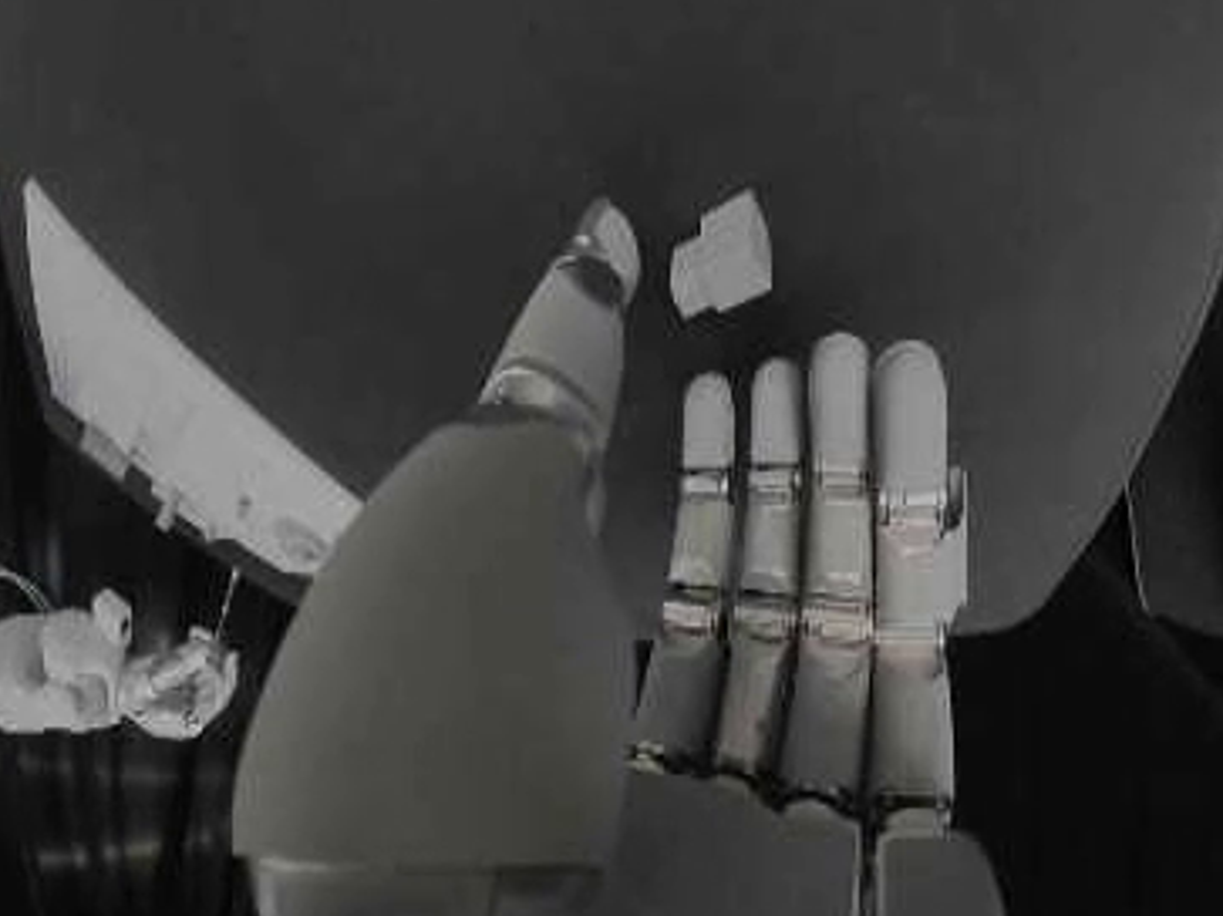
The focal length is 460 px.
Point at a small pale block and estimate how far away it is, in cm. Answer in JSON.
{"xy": [719, 254], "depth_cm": 11.0}
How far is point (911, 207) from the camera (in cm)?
10.3
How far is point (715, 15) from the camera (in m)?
0.08
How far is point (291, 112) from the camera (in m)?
0.11
